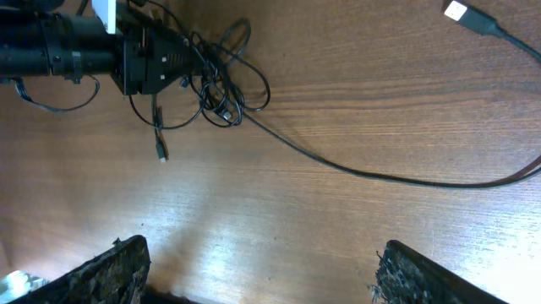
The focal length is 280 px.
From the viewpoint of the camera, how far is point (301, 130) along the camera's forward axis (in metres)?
0.328

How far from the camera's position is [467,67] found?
246 millimetres

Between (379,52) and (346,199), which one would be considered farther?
(346,199)

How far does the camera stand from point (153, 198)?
468 millimetres

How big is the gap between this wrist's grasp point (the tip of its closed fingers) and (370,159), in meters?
0.235

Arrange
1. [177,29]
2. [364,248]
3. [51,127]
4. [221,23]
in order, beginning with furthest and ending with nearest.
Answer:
[51,127] → [177,29] → [221,23] → [364,248]

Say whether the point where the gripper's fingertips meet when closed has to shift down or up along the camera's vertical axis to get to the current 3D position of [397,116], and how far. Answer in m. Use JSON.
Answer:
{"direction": "up", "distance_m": 0.070}

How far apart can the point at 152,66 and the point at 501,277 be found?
1.343 ft

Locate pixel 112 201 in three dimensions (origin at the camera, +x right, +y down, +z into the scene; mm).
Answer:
(-297, 96, 522)

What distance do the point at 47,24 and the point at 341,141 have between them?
0.300 meters

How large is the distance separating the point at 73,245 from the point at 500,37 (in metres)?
0.810

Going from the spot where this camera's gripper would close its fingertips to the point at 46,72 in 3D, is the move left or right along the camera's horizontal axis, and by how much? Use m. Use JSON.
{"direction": "left", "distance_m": 0.203}

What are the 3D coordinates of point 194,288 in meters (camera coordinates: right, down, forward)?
(-0.126, 0.236, 0.468)

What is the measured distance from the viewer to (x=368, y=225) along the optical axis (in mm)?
315

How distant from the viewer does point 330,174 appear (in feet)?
1.058

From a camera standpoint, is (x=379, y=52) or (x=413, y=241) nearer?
(x=379, y=52)

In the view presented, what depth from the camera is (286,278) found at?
380mm

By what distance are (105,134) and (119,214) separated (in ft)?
0.508

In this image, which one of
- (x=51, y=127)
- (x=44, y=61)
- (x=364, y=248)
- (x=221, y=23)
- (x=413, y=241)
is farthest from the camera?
(x=51, y=127)

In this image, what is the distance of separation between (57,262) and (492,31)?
91.5cm

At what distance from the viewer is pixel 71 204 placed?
590mm

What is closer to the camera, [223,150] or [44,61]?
[44,61]

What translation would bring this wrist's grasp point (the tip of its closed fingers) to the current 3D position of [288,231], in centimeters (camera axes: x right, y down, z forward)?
(2.7, 7.2, 26.9)

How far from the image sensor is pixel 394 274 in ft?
0.284

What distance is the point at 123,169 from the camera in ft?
1.600

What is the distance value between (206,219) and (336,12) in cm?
33.2

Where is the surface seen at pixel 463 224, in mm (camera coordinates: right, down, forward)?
(196, 73, 272)
